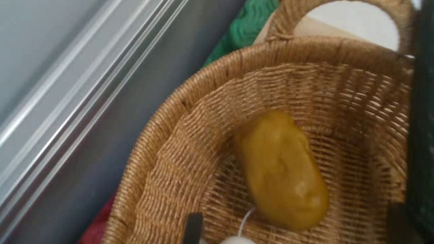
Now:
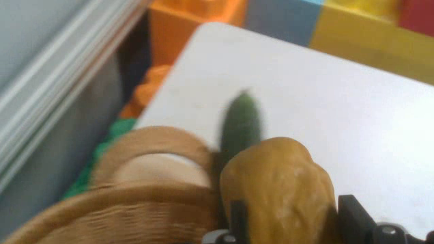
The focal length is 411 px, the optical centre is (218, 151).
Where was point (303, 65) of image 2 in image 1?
out of view
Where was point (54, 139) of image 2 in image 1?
[189, 12]
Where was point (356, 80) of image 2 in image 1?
out of view
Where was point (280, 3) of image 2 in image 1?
out of view
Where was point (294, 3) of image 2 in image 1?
out of view
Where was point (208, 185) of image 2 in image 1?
[401, 49]
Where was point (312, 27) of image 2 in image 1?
out of view
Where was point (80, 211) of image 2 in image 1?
[254, 64]
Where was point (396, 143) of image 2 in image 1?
out of view
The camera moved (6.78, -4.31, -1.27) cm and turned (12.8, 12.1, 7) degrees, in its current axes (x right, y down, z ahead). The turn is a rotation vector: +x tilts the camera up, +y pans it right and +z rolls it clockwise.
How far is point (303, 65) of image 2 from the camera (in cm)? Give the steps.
In image 1: out of view, so can't triangulate
Estimated depth: about 56.4 cm
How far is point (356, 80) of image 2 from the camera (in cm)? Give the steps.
In image 1: out of view, so can't triangulate
Estimated depth: about 55.6 cm
